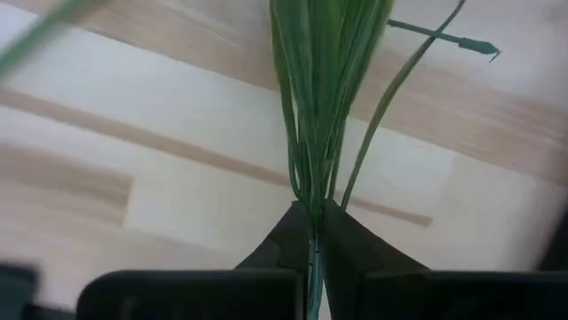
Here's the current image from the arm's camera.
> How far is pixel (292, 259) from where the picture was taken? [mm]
62 millimeters.
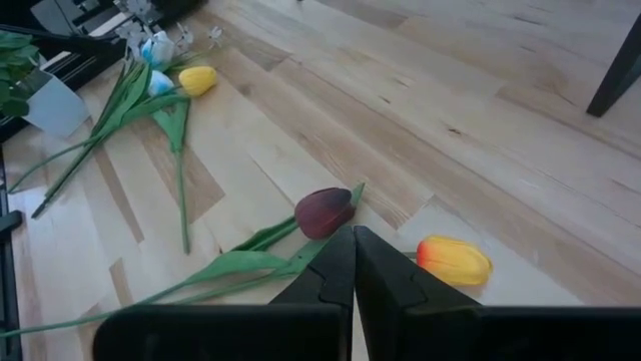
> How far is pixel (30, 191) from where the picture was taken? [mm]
426 millimeters.
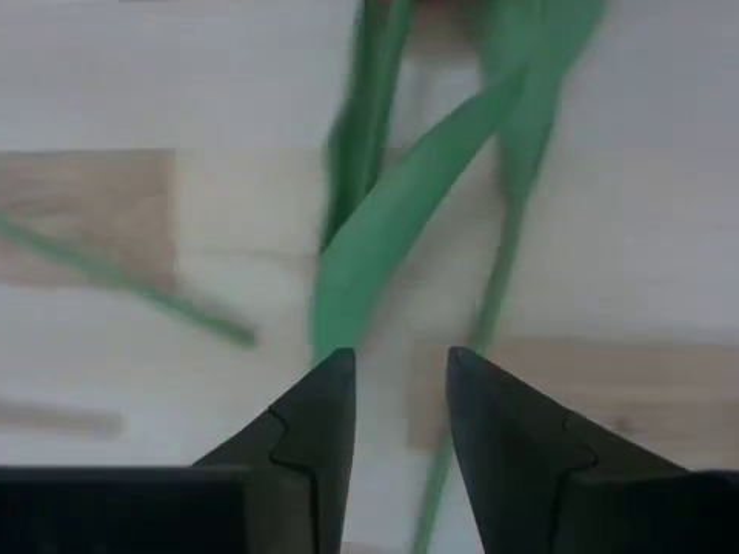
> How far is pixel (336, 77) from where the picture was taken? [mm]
138 millimeters.
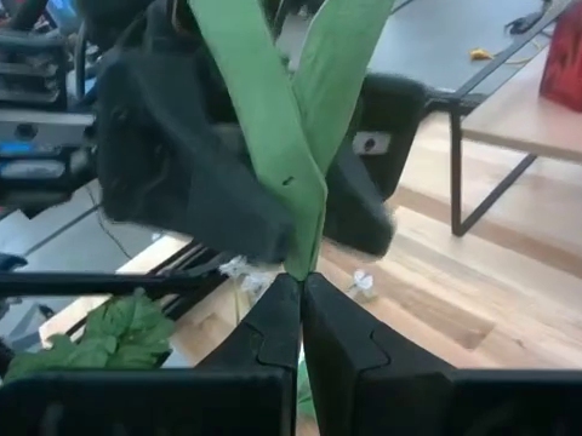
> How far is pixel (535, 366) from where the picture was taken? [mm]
356 millimeters.
